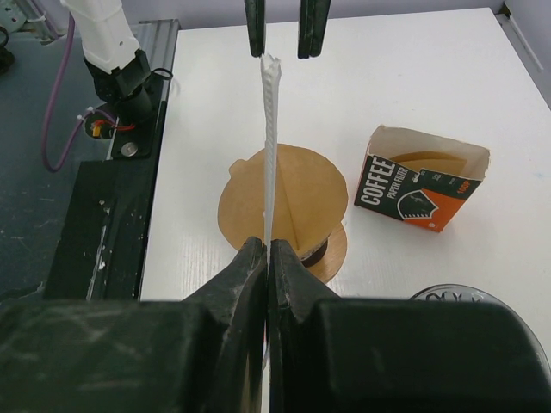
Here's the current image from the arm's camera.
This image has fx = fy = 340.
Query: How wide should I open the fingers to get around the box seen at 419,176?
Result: 13.1 cm
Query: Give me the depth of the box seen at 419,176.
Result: 40.9 cm
